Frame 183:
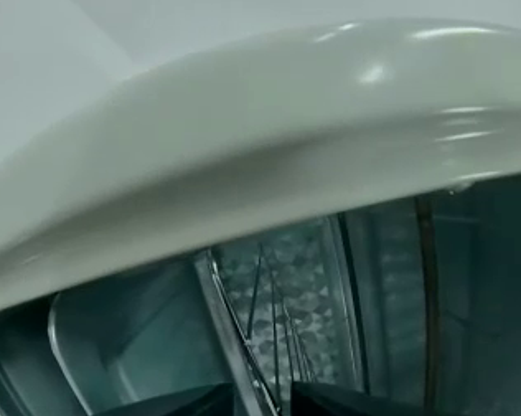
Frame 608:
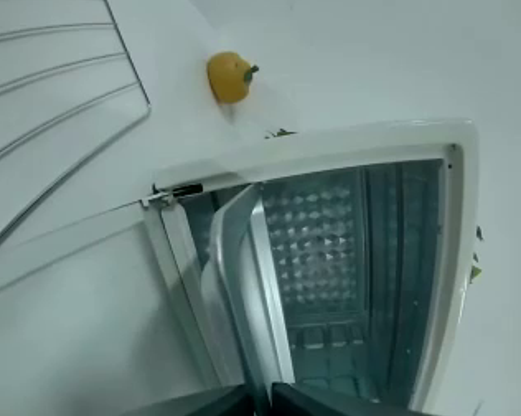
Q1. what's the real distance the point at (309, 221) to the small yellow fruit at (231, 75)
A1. Approximately 12.0 inches.

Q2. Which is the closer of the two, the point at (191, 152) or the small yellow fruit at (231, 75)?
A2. The point at (191, 152).

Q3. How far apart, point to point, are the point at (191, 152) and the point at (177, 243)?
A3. Approximately 6.7 inches.

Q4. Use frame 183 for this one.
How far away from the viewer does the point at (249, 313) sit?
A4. Approximately 11.3 inches.

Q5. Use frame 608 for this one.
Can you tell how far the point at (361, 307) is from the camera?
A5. Approximately 17.9 inches.

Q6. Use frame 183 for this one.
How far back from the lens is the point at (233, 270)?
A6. Approximately 11.3 inches.

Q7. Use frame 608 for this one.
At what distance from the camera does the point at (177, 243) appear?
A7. Approximately 7.9 inches.

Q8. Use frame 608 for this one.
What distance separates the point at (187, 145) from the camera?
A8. Approximately 12.7 inches.

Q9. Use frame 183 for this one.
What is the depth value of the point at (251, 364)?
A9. Approximately 11.2 inches.

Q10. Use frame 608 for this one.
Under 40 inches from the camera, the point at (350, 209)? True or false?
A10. True.

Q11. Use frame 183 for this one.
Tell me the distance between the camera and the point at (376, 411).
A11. Approximately 2.2 inches.

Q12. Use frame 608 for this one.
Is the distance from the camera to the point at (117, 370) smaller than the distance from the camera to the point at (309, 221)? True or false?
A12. True.

